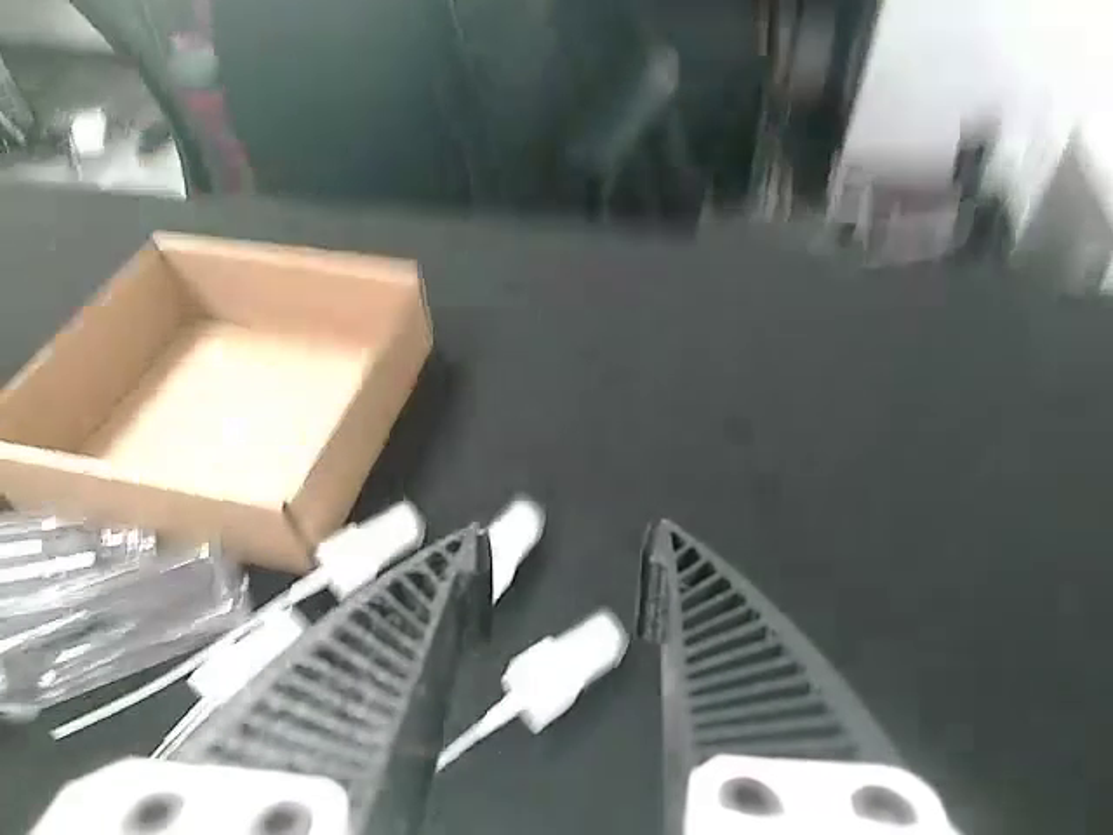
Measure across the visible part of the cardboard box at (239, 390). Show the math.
Actual span ≈ 16.0 cm
Endpoints: (48, 345), (389, 426)
Span in the image = √((389 − 48)² + (426 − 345)²) = 350 px
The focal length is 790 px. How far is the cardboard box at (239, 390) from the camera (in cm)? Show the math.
Distance from the camera = focal length × actual span / span in the image = 790 × 16.0 / 350 = 36.1 cm
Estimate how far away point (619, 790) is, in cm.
27.1
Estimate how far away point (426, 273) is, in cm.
44.5
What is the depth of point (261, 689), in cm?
9.3
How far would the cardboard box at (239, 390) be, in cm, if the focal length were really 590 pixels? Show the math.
Distance from the camera = focal length × actual span / span in the image = 590 × 16.0 / 350 = 27.0 cm
